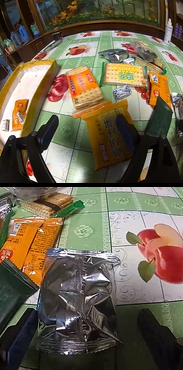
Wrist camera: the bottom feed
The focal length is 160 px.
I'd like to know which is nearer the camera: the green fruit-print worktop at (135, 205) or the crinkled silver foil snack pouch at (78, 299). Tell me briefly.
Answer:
Going with the crinkled silver foil snack pouch.
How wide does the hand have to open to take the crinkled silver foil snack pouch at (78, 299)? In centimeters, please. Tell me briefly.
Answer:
The crinkled silver foil snack pouch at (78, 299): about 5.7 cm.
